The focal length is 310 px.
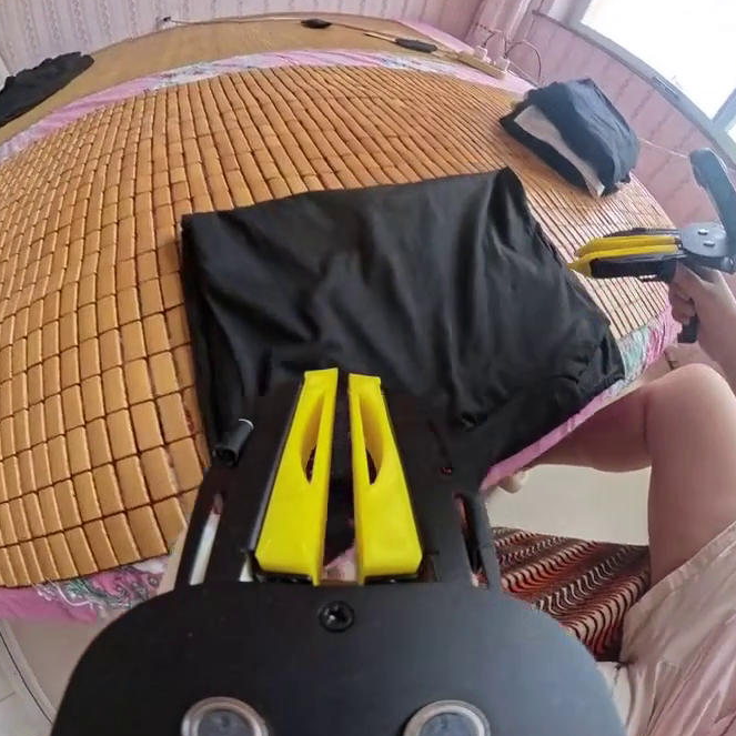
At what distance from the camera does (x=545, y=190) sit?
544 millimetres

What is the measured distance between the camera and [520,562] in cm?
49.9

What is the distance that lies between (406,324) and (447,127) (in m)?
0.569

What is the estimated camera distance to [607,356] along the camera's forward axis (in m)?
0.388

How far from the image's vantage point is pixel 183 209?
34.2cm

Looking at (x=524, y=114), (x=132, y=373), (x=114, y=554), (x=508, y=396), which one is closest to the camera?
(x=114, y=554)

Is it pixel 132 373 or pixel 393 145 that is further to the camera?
pixel 393 145

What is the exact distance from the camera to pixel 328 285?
1.036ft

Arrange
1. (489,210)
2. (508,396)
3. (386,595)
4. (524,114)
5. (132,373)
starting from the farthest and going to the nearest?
(524,114)
(489,210)
(508,396)
(132,373)
(386,595)

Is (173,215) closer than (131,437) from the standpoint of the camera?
No

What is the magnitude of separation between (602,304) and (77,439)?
0.742 m

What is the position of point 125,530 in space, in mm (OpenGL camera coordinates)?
(-212, -144, -200)

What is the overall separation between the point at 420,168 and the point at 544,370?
1.274ft

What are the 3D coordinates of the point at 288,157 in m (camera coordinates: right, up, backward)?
(-0.123, 0.339, -0.422)

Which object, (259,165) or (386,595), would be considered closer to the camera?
(386,595)

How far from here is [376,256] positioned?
1.124ft

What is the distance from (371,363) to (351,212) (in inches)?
7.73

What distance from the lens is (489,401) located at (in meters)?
0.326

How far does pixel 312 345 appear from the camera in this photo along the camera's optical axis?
0.287 m

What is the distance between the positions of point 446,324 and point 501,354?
74 mm

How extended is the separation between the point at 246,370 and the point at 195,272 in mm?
128

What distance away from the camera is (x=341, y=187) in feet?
1.359

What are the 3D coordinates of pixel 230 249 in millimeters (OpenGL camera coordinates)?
(-147, 128, -300)
